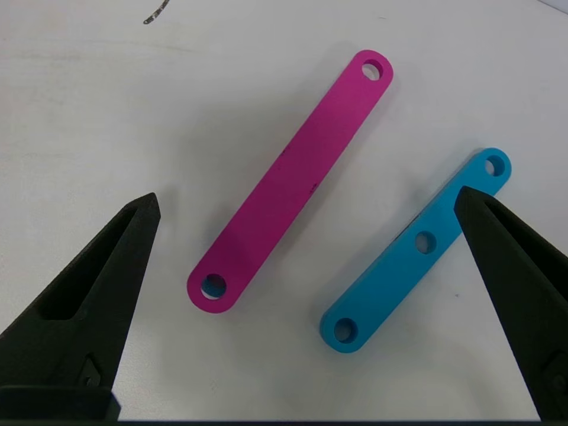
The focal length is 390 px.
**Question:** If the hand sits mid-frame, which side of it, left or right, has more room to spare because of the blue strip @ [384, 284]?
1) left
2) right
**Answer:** 1

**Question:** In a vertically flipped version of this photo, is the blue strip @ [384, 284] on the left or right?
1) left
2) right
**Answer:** 2

